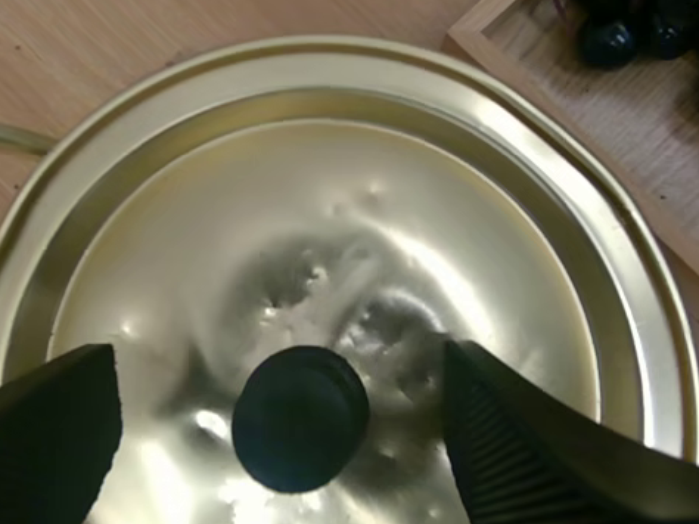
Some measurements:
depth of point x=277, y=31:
213 mm
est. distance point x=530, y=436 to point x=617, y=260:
71 mm
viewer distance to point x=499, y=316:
134 mm
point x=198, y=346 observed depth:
135 mm
